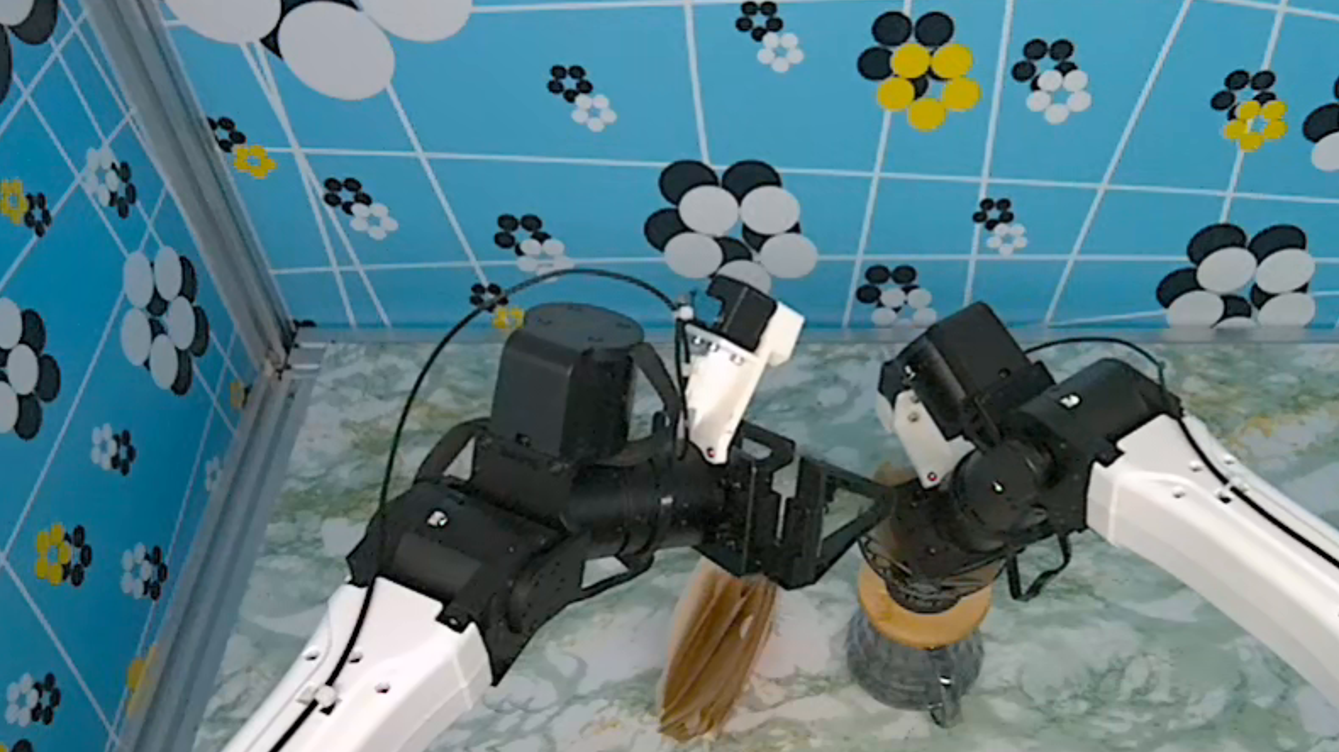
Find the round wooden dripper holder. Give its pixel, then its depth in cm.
(924, 630), 90.4 cm
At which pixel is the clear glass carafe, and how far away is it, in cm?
(938, 680), 90.1 cm
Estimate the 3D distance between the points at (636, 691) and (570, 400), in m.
0.481
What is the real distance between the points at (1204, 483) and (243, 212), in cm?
93.0
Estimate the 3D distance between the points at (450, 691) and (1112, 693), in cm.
62.2
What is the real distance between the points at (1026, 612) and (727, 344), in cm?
49.4
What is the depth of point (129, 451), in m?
1.026
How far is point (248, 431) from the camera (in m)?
1.226
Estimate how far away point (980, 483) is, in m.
0.725
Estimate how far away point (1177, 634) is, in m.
1.018
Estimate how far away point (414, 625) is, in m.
0.504
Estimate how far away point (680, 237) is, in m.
1.190
